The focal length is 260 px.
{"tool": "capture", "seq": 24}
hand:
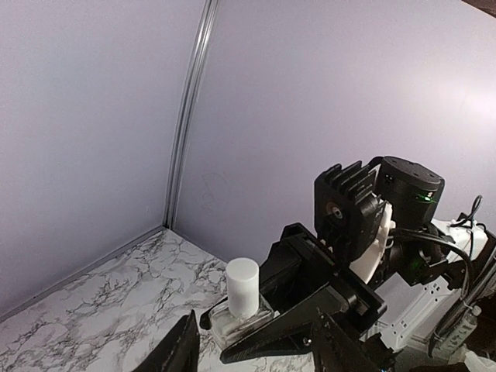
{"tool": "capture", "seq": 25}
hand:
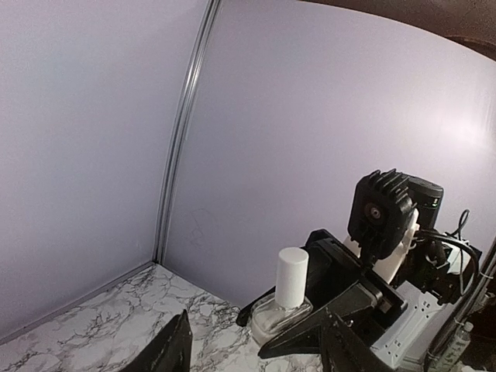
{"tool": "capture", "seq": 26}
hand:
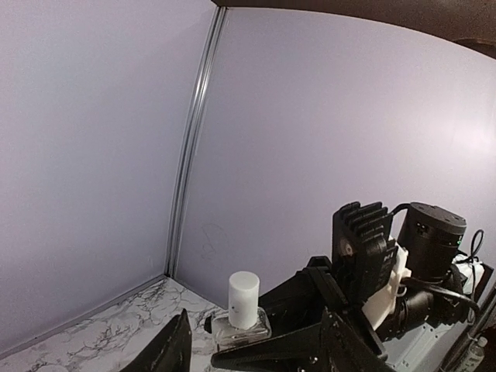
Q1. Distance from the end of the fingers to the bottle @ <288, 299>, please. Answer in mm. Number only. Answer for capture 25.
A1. 44

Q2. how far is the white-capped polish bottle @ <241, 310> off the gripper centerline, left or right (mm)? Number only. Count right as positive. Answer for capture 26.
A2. -7

